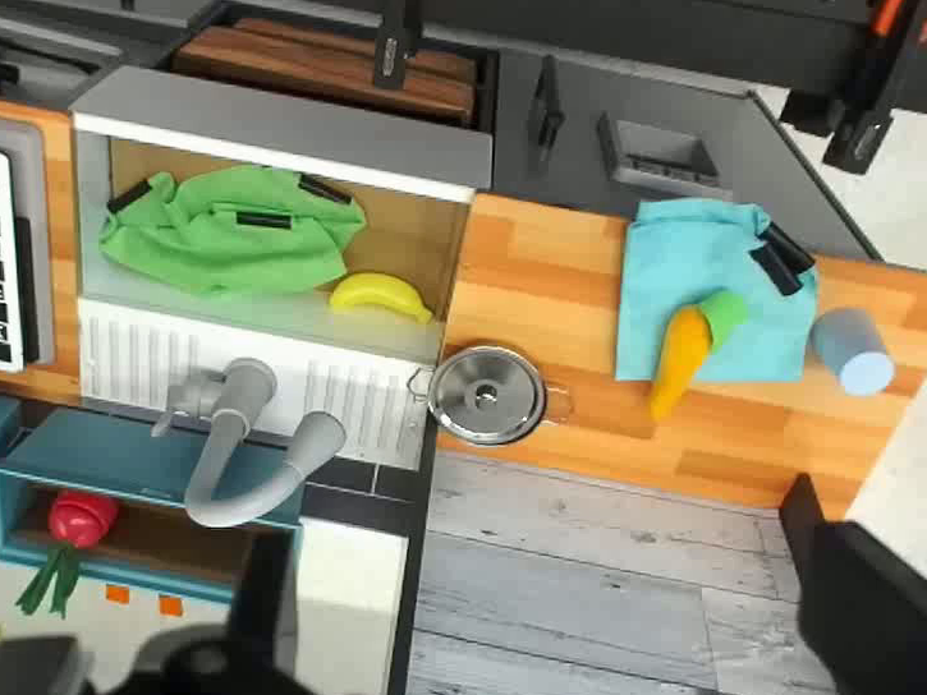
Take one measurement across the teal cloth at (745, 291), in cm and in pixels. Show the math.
Real size ≈ 15.0 cm
Edge pixels: (621, 288), (816, 294)
Size in pixels = √((816 − 621)² + (294 − 288)²) = 195 px
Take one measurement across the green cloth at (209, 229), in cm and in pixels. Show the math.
Real size ≈ 24.2 cm
Edge pixels: (104, 229), (361, 229)
Size in pixels = 361 − 104 = 257 px
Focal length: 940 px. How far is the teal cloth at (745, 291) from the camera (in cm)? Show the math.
Depth = focal length × real size / size in pixels = 940 × 15.0 / 195 = 72.3 cm
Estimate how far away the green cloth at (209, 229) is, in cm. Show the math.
Depth = focal length × real size / size in pixels = 940 × 24.2 / 257 = 88.5 cm
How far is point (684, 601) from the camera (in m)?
0.793
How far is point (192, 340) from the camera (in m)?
0.877
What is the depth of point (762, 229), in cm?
71.8
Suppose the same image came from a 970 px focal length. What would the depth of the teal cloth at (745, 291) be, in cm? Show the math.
Depth = focal length × real size / size in pixels = 970 × 15.0 / 195 = 74.6 cm
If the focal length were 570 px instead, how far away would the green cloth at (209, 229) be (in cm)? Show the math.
Depth = focal length × real size / size in pixels = 570 × 24.2 / 257 = 53.7 cm
